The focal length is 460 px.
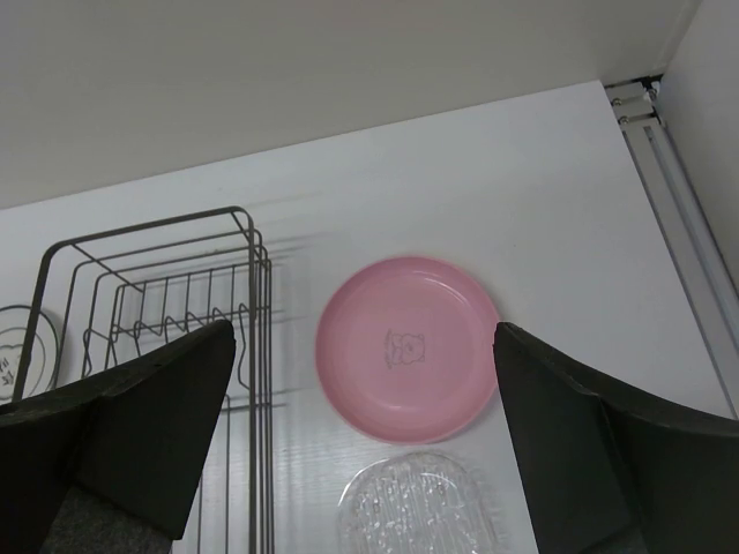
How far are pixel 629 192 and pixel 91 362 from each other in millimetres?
680

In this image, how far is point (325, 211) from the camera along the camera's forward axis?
22.78 inches

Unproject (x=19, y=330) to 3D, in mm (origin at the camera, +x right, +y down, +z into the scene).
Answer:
(-482, 76, 599)

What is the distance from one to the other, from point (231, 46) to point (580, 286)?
0.450 meters

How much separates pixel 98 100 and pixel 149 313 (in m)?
0.259

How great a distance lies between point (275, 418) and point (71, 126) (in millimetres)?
438

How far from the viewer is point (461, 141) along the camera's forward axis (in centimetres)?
57.9

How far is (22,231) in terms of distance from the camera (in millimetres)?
670

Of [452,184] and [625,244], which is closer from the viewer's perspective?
[625,244]

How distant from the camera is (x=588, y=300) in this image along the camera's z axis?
1.559 feet

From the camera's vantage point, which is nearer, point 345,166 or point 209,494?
point 209,494

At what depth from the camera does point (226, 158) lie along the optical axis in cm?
64.1

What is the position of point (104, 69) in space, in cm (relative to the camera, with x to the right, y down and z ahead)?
(-29.8, -22.1, 48.5)

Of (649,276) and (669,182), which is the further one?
(669,182)

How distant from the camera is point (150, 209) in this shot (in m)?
0.638

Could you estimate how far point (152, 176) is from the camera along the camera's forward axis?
660mm

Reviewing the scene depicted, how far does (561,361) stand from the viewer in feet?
0.349
